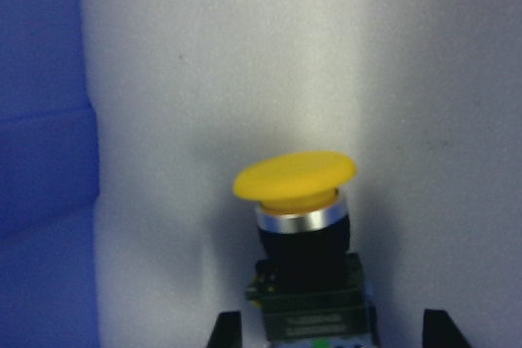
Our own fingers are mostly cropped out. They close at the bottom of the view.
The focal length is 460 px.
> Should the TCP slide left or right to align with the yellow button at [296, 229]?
left
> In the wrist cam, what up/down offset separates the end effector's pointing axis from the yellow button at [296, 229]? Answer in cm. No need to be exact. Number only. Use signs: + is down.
-4
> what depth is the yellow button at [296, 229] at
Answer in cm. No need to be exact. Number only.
13
